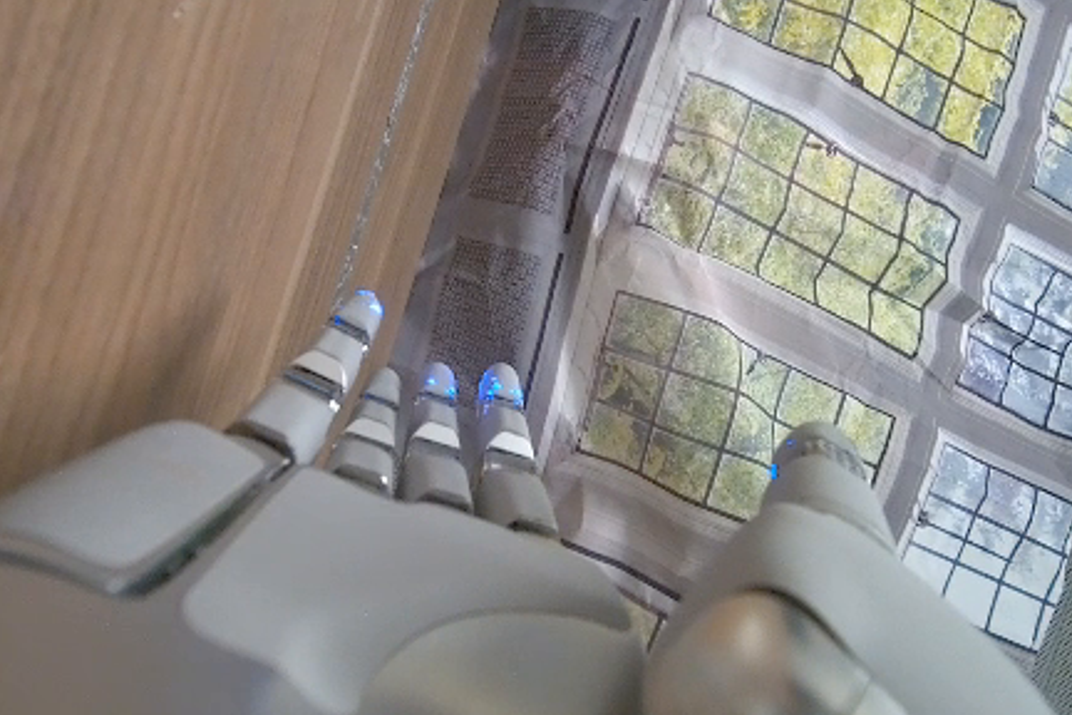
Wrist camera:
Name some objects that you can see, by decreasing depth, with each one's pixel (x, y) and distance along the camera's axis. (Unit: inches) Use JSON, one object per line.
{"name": "gray perforated metal panel", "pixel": [490, 291], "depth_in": 23.2}
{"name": "gray perforated metal panel", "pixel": [559, 60], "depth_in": 23.2}
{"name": "window print fabric", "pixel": [740, 182], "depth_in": 22.3}
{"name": "window print fabric", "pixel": [683, 403], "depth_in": 21.6}

